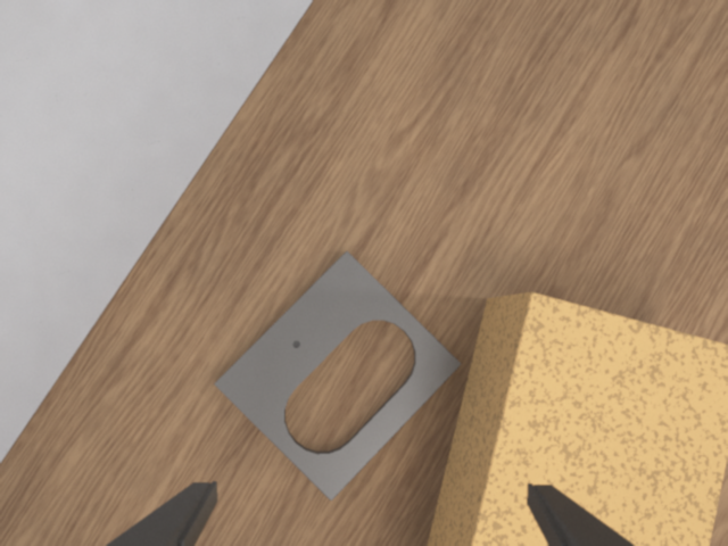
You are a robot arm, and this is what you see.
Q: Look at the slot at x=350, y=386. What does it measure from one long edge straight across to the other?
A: 5.3 centimeters.
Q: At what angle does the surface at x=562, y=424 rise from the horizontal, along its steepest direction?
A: 0 degrees.
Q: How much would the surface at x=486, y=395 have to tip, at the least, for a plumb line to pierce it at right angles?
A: 90 degrees.
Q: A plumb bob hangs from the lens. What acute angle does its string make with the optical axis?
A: 6 degrees.
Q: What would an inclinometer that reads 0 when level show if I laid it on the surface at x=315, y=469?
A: 0 degrees.
